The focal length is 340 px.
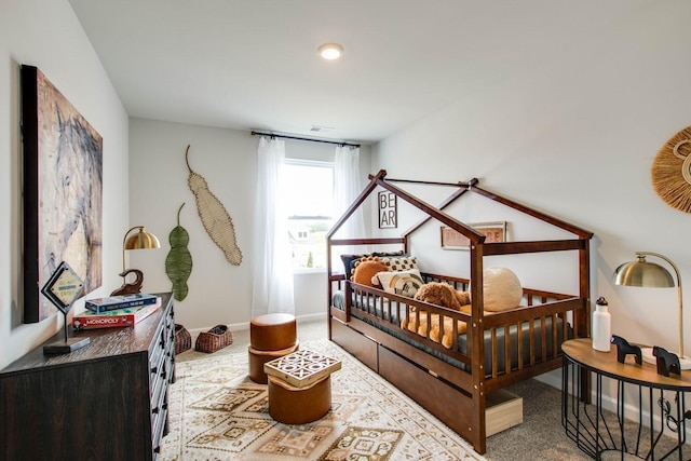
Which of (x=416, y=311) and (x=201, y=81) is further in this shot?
(x=201, y=81)

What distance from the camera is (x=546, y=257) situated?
265cm

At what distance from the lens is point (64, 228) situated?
1.65 m

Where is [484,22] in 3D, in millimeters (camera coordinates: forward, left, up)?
(2115, -859, 1291)

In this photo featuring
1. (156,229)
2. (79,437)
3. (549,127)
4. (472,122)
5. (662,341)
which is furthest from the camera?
(156,229)

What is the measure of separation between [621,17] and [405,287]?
7.43 feet

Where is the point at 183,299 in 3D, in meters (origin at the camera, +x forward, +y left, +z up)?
(3.95, 1.88, -0.80)

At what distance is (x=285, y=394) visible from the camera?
83.8 inches

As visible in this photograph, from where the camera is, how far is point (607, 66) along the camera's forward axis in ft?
7.38

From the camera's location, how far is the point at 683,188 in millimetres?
1907

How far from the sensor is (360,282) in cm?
333

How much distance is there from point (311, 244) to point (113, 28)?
3116 mm

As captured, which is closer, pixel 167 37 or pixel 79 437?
pixel 79 437

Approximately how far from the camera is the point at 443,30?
7.23ft

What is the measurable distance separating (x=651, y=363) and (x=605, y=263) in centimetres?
80

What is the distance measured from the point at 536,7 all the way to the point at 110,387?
280cm

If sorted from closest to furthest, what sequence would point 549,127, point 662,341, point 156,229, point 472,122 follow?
point 662,341 < point 549,127 < point 472,122 < point 156,229

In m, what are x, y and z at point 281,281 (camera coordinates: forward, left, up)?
(4.30, 0.81, -0.64)

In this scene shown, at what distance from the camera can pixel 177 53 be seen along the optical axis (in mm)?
2430

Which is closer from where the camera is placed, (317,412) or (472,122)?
(317,412)

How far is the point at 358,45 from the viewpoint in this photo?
7.72 feet

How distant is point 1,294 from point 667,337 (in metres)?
3.23

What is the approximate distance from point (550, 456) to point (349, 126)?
3.56 metres
